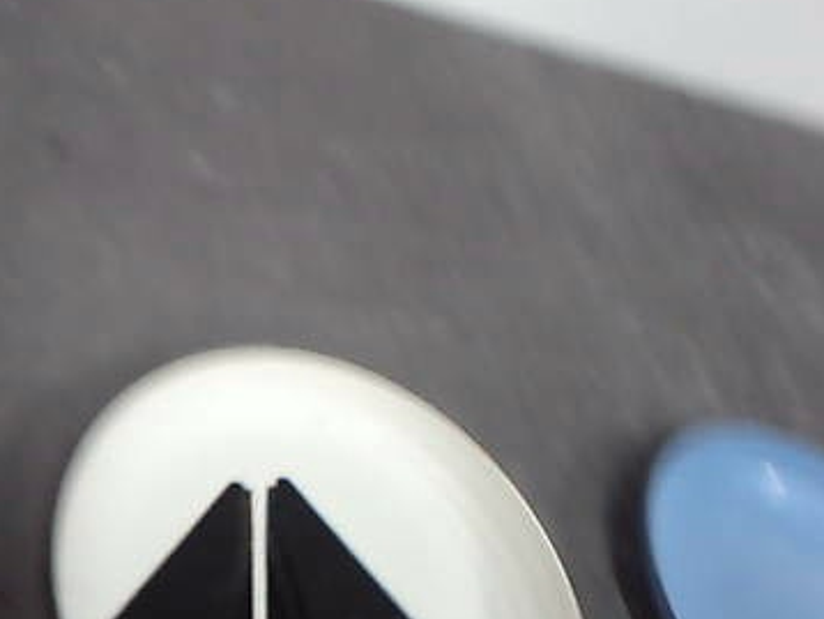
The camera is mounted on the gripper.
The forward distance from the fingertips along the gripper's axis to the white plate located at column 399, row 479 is 278 millimeters.
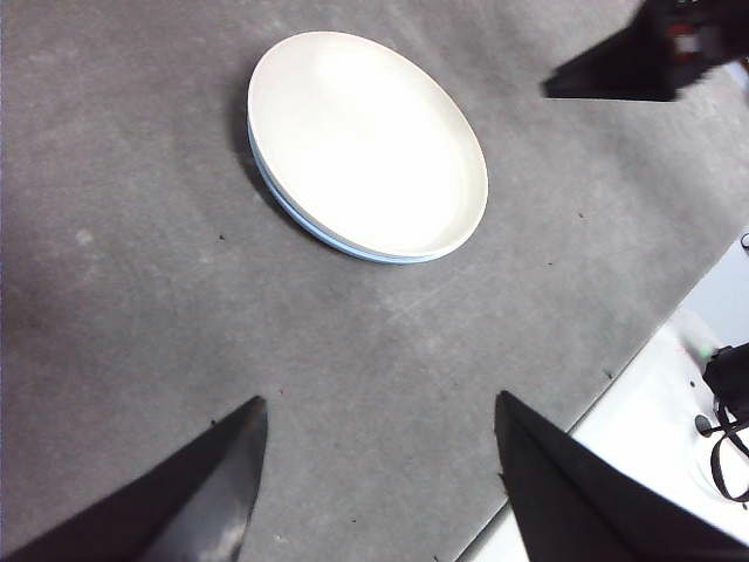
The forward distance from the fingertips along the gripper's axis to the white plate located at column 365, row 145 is 353 millimeters.
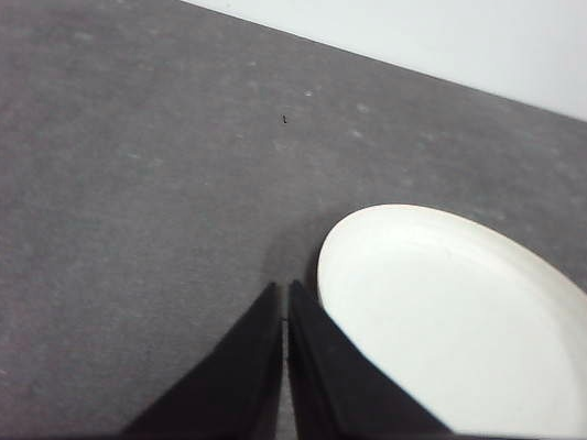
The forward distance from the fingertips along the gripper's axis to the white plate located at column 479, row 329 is 158 millimeters.
